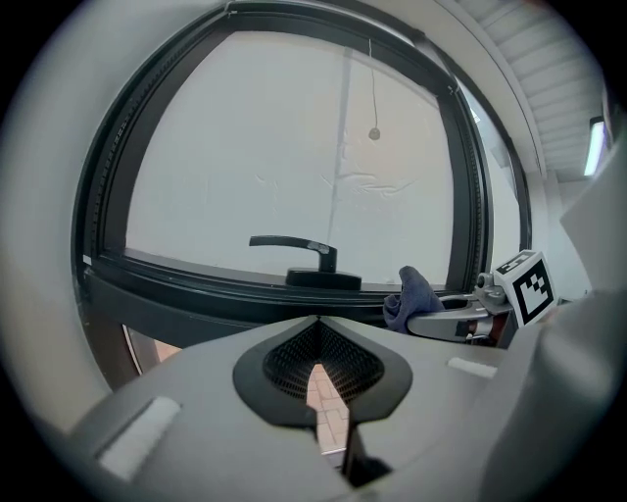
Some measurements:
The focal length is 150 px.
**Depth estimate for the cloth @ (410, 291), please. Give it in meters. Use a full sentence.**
From where the picture was taken, the cloth @ (410, 291) is about 0.153 metres away.

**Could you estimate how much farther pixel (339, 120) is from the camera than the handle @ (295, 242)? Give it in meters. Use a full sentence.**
The depth gap between the handle @ (295, 242) and the farther pixel (339, 120) is 0.049 metres.

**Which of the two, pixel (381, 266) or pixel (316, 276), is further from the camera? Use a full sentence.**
Between pixel (381, 266) and pixel (316, 276), the more distant from the lens is pixel (381, 266).

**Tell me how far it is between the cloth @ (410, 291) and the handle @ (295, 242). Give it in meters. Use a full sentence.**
As the crow flies, the cloth @ (410, 291) to the handle @ (295, 242) is 0.161 metres.

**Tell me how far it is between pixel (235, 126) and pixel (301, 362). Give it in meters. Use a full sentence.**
The distance separating pixel (235, 126) and pixel (301, 362) is roughly 0.352 metres.

